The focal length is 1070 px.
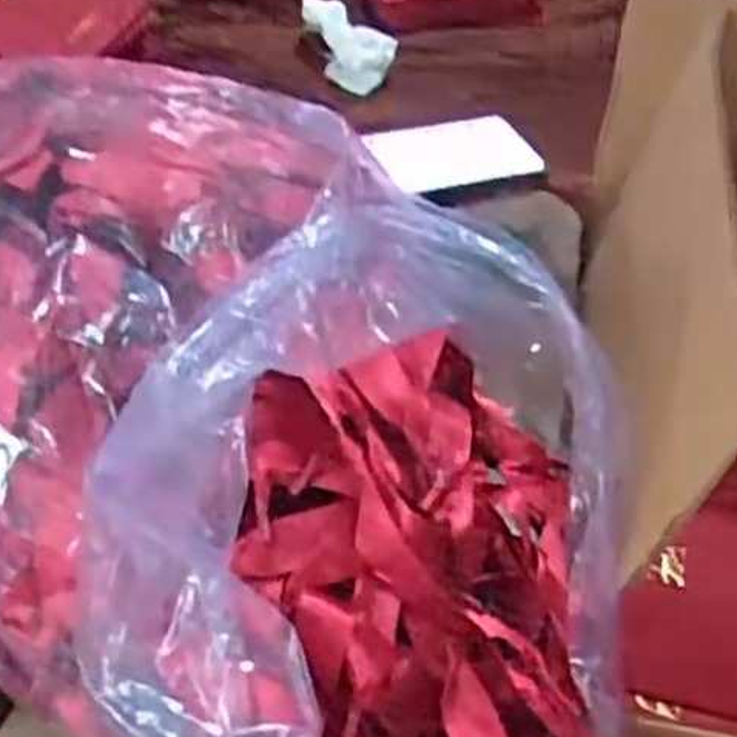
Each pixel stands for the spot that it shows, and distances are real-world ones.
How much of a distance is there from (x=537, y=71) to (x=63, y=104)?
0.48 metres

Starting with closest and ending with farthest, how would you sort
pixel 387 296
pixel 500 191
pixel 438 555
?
1. pixel 438 555
2. pixel 387 296
3. pixel 500 191

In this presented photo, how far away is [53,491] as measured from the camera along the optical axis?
0.40 meters

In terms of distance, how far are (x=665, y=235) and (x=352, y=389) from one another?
1.188 ft

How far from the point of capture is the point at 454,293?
452 mm

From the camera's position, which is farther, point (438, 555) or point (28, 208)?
point (28, 208)

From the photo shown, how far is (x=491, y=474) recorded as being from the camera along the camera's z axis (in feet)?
1.75

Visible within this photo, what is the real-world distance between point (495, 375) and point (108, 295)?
8.02 inches

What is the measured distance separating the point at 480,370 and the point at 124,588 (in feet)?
0.80

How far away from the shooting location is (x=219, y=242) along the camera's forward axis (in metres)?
0.43

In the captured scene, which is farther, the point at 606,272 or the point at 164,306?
the point at 606,272

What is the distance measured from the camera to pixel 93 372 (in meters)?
0.41

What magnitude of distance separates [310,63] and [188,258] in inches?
19.85

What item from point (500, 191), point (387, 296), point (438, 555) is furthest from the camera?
point (500, 191)

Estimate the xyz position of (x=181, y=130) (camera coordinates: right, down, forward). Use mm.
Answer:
(-81, -104, 476)

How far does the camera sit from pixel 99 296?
431 millimetres

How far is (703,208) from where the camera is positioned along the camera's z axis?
0.67m

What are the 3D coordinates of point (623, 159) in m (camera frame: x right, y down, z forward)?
(0.151, -0.123, 0.630)

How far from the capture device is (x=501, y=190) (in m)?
0.70

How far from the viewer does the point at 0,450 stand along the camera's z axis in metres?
0.40

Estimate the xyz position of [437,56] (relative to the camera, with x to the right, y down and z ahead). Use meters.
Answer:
(0.055, -0.247, 0.854)

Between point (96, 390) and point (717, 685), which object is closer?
point (96, 390)

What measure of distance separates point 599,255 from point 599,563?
34.1cm
